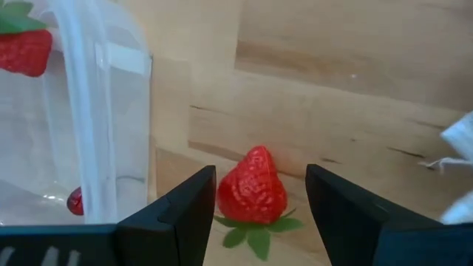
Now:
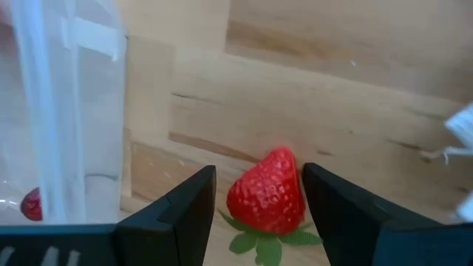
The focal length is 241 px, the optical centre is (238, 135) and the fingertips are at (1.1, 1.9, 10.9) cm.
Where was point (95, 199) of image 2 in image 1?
[125, 198]
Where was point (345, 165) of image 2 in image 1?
[349, 171]
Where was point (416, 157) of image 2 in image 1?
[417, 165]
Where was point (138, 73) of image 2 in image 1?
[162, 89]
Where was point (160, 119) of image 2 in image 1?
[180, 128]
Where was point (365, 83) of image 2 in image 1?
[366, 95]
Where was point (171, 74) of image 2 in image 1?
[189, 88]
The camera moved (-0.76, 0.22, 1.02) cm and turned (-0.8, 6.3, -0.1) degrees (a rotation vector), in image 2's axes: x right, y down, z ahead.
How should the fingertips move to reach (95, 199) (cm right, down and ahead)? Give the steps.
Same point in image 1: (125, 198)
Lens distortion: small
With the camera's turn undone = (125, 198) rotated by (0.8, -6.3, 0.1) degrees = (91, 198)
Disparity in x = 91 - 95 = -4 px, too small to triangulate
Depth ≈ 12.8 cm
Right of the camera = (x - centre x) · depth / focal length = (95 - 238) · 12.8 / 241 = -7.6 cm
Down from the camera = (y - centre y) · depth / focal length = (199 - 135) · 12.8 / 241 = 3.4 cm
Offset = (right, down, depth) - fingertips = (-7.6, 3.4, 12.8) - (1.1, 1.9, 10.9) = (-8.7, 1.5, 1.9) cm
Would closing now pinch that exact spot? no
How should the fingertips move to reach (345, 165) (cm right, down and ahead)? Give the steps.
Same point in image 1: (349, 171)
Lens distortion: small
With the camera's turn undone = (349, 171) rotated by (0.8, -6.3, 0.1) degrees = (318, 166)
Disparity in x = 318 - 345 = -27 px
Pixels from centre = 318 - 238 = 80 px
Depth = (focal length · move right - pixels from centre · move ahead) / disparity = (241 · (-0.76) - 80 · 1.02) / (-27) = (-183.16 - 81.6) / (-27) = -264.76 / (-27) = 9.8 cm
Right of the camera = (x - centre x) · depth / focal length = (345 - 238) · 9.8 / 241 = 4.4 cm
Down from the camera = (y - centre y) · depth / focal length = (165 - 135) · 9.8 / 241 = 1.2 cm
Offset = (right, down, depth) - fingertips = (4.4, 1.2, 9.8) - (1.1, 1.9, 10.9) = (3.3, -0.7, -1.1) cm
Would closing now pinch that exact spot? maybe
